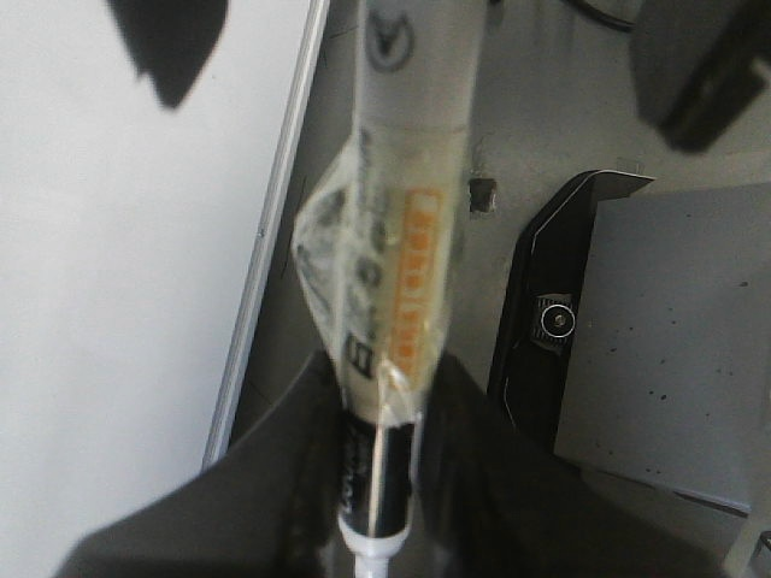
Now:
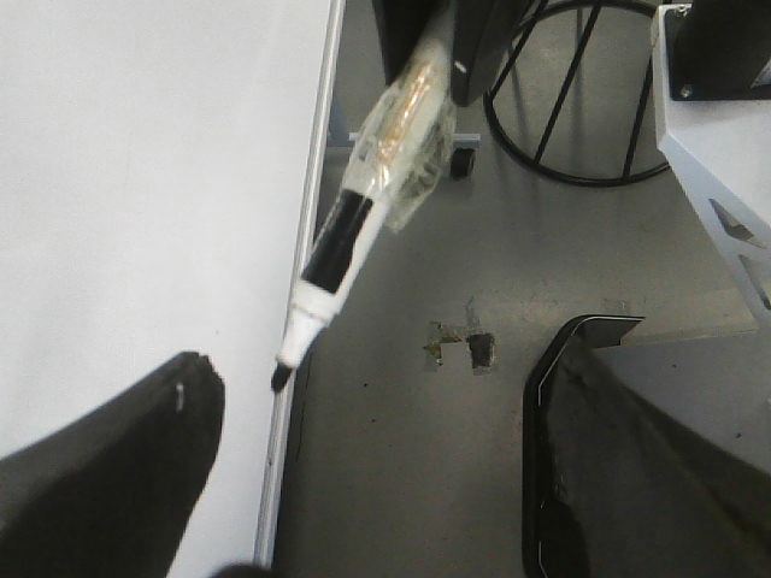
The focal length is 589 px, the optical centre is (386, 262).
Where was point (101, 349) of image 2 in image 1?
[75, 62]
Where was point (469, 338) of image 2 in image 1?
[471, 182]
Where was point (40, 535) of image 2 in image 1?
on the gripper
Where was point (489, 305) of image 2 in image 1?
[498, 149]
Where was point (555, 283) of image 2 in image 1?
[571, 135]
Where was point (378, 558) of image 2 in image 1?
hidden
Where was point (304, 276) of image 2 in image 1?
moved
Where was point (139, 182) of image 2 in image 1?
out of view
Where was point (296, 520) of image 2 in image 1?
[276, 333]
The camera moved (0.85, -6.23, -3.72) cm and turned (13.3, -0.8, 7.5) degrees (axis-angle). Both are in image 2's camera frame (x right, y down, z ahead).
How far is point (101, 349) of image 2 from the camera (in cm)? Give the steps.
In image 1: (75, 62)
Lens distortion: small
With the camera's turn undone = (75, 62) rotated by (-13.3, 0.8, -7.5) degrees = (84, 245)
Shift in y = 245 - 349 = -104 px
Pixels from centre = 245 - 262 = -17 px
Depth = (focal length × move down - pixels from centre × move ahead) / shift = (589 × (-6.23) - (-17) × (-3.72)) / (-104) = (-3669.47 - 63.24) / (-104) = -3732.71 / (-104) = 35.9 cm
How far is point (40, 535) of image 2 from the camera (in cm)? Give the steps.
In image 1: it moves with the camera, so can't triangulate
Depth ≈ 6.4 cm
